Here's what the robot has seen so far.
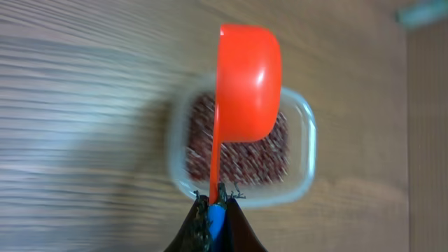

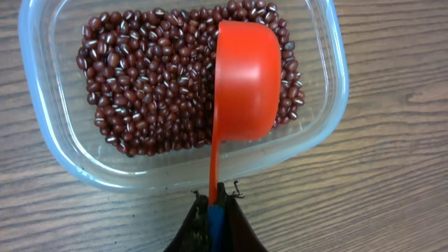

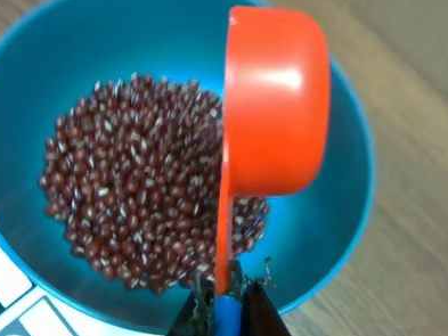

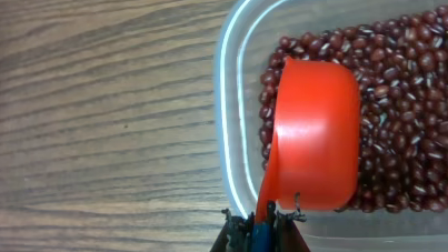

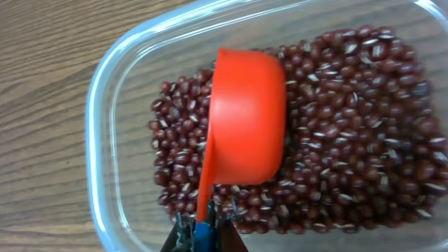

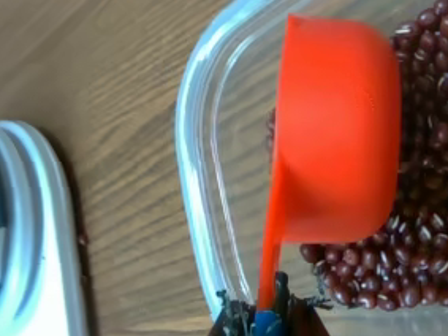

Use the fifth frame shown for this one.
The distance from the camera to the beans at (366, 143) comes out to 14 cm.
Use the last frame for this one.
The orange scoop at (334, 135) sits 11 cm from the camera.
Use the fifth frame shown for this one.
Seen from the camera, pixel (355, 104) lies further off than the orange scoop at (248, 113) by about 3 cm.
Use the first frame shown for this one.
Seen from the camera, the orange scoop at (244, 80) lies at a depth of 10 cm.
